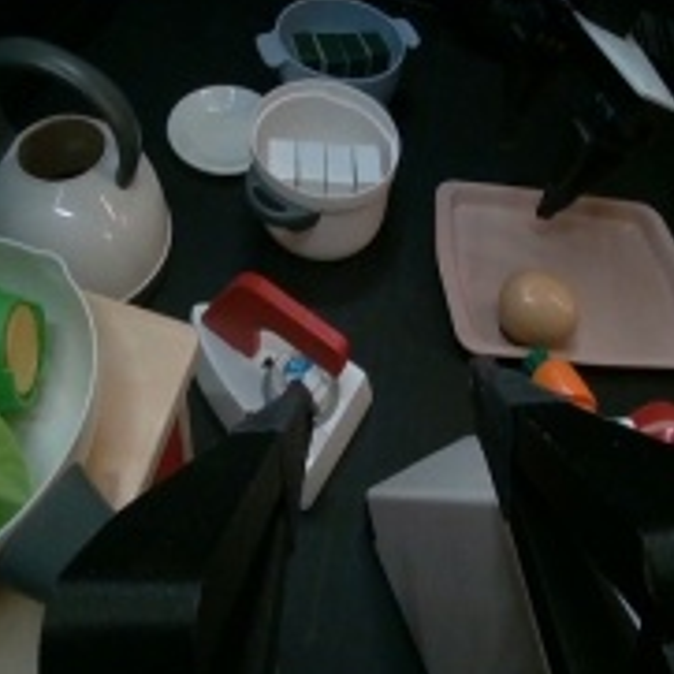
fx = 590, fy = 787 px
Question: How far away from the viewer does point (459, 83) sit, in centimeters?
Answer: 58.6cm

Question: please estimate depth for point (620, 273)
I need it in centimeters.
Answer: 46.9cm

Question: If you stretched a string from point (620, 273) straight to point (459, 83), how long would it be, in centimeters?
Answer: 22.4cm

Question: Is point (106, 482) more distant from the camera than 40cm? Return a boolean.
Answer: false

